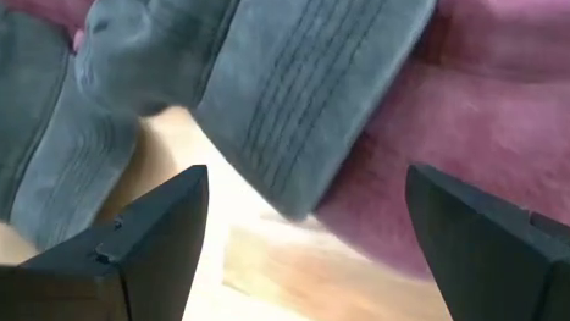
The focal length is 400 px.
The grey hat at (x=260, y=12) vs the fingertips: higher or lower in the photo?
The grey hat at (x=260, y=12) is higher in the photo.
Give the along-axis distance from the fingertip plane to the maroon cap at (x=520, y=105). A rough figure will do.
Ignoring sideways offset, the maroon cap at (x=520, y=105) is ahead of the fingertips along the gripper's pointing direction by 1 in.
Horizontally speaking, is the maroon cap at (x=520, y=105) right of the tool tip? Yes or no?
yes
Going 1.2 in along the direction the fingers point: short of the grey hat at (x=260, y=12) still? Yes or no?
yes
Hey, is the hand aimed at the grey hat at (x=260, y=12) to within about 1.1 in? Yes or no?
no
